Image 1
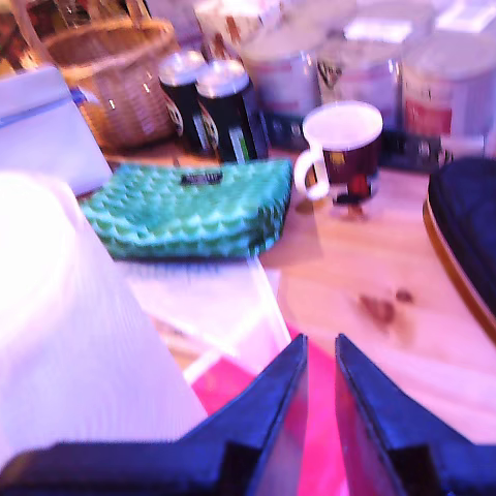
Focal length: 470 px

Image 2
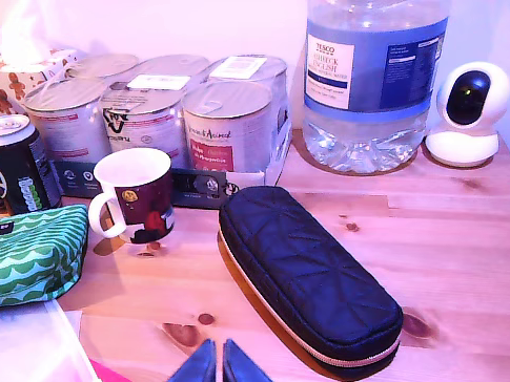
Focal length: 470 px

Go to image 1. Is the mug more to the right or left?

Right.

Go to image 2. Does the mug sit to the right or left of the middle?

Left.

